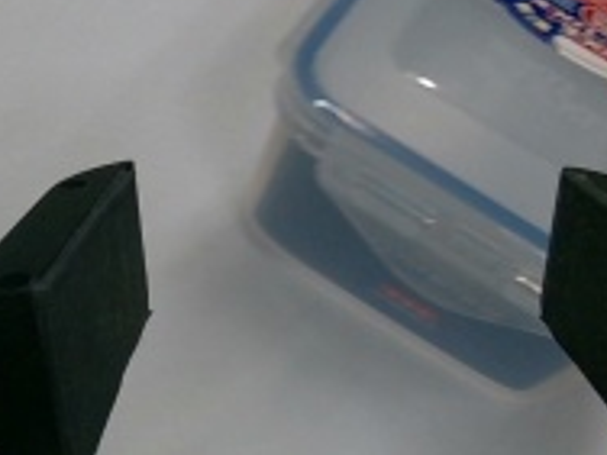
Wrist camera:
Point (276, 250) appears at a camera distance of twenty-two centimetres.
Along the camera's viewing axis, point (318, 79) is seventeen centimetres out.
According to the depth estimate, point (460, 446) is twenty centimetres from the camera.
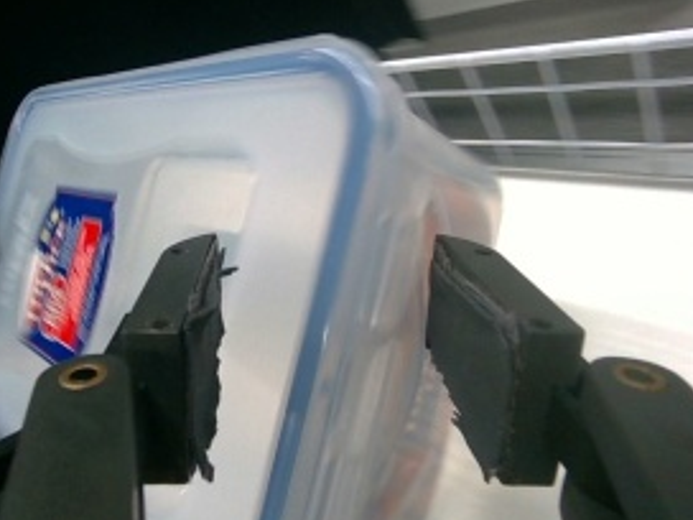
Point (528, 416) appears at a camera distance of eight centimetres.
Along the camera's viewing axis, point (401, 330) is ten centimetres out.
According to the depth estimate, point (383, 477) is eleven centimetres from the camera.
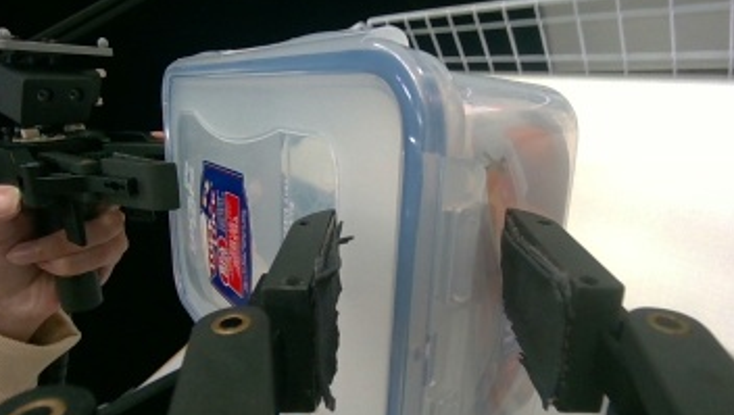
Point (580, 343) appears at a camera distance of seven centimetres.
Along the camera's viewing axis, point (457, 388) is ten centimetres out.
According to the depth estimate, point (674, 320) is seven centimetres from the camera.
